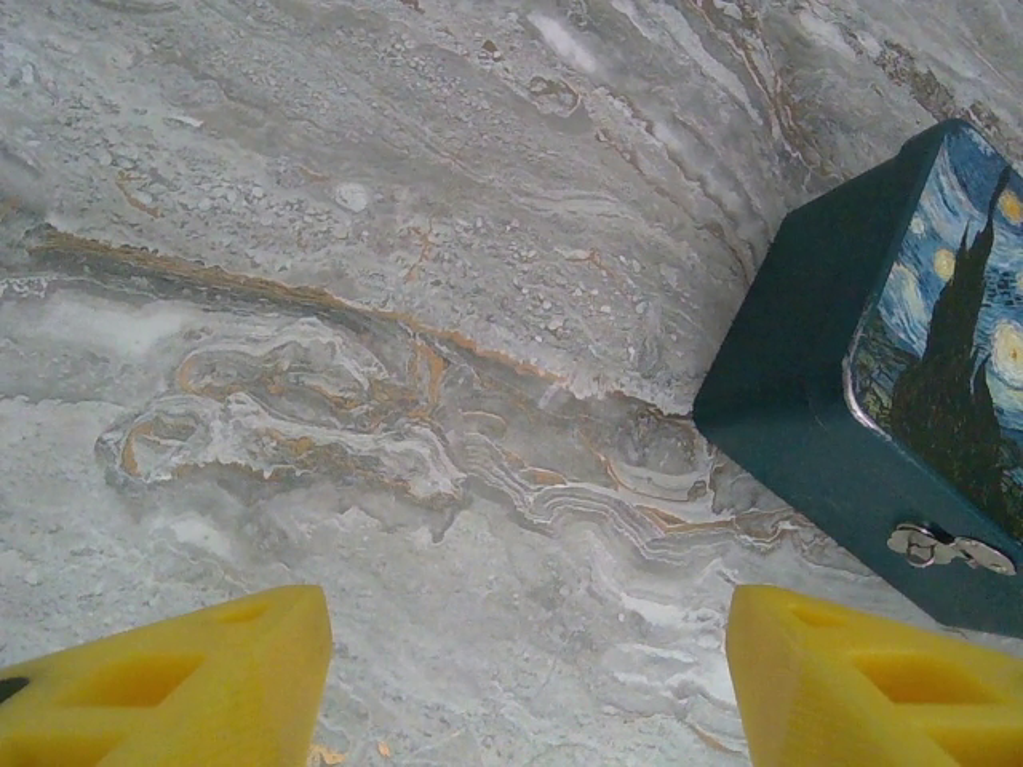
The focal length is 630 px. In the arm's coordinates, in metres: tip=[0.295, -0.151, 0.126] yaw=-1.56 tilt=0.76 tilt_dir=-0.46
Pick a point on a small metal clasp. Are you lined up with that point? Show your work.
Small metal clasp: at (951, 552)
Spot straight below the gripper: (386, 570)
Offset right in the image ≈ 0.181 m
Offset up in the image ≈ 0.004 m
Image right, in the arm's axes = (cos(yaw), sin(yaw)) = (cos(-1.56), sin(-1.56)) = (0.011, -1.000)
Image up, in the arm's axes = (-sin(yaw), cos(yaw)) = (1.000, 0.011)
Move = offset right * image right + offset up * image up = 0.181 * (0.011, -1.000) + 0.004 * (1.000, 0.011) = (0.006, -0.181) m
New position = tip + move = (0.295, -0.151) + (0.006, -0.181) = (0.301, -0.332) m
Distance to move = sqrt(0.006^2 + (-0.181)^2) = 0.181 m
Lined up (within 0.02 m)? 0.181 >= 0.02, so no
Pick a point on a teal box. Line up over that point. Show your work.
Teal box: at (800, 400)
Spot straight below the gripper: (386, 570)
Offset right in the image ≈ 0.114 m
Offset up in the image ≈ 0.052 m
Image right, in the arm's axes = (cos(yaw), sin(yaw)) = (cos(-1.56), sin(-1.56)) = (0.011, -1.000)
Image up, in the arm's axes = (-sin(yaw), cos(yaw)) = (1.000, 0.011)
Move = offset right * image right + offset up * image up = 0.114 * (0.011, -1.000) + 0.052 * (1.000, 0.011) = (0.053, -0.113) m
New position = tip + move = (0.295, -0.151) + (0.053, -0.113) = (0.348, -0.264) m
Distance to move = sqrt(0.053^2 + (-0.113)^2) = 0.125 m
Lined up already (within 0.02 m)? 0.125 >= 0.02, so no
